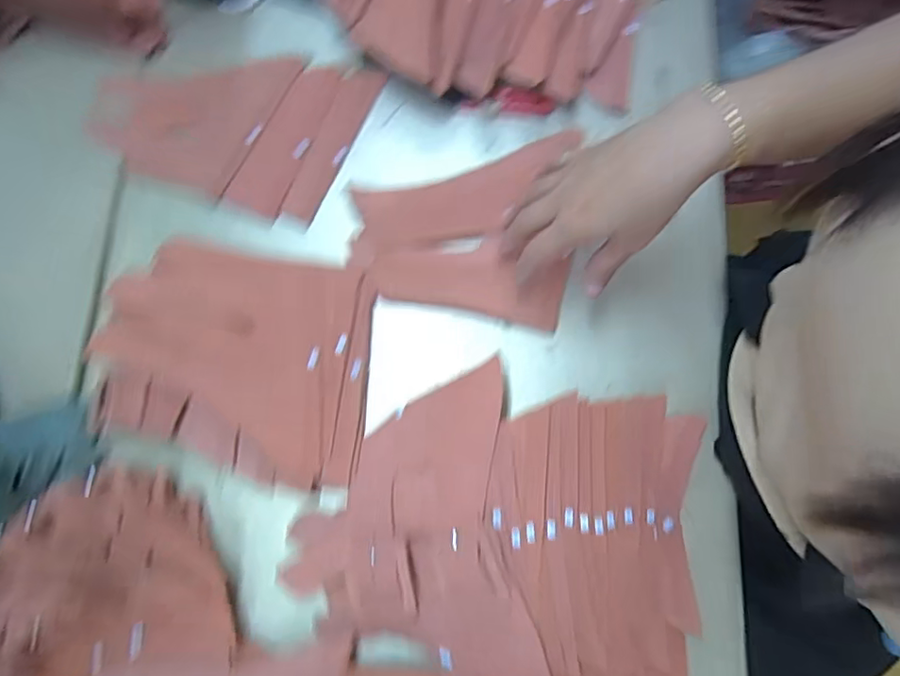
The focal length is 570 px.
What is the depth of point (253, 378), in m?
0.407
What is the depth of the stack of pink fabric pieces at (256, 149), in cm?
52.0
